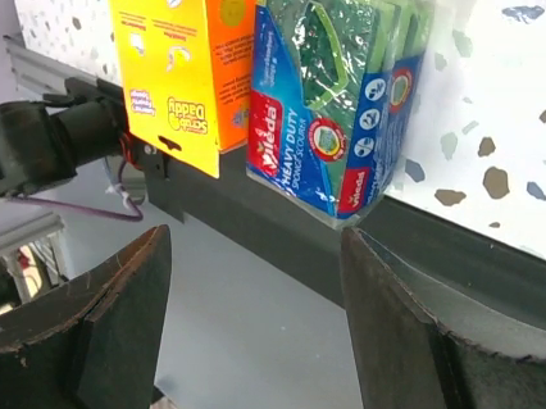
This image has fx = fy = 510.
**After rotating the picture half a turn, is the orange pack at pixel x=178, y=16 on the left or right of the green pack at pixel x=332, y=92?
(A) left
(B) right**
B

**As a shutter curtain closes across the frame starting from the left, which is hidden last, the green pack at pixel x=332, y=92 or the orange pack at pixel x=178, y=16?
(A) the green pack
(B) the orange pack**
A

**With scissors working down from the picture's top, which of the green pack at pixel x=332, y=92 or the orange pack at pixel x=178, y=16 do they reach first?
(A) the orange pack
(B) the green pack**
A

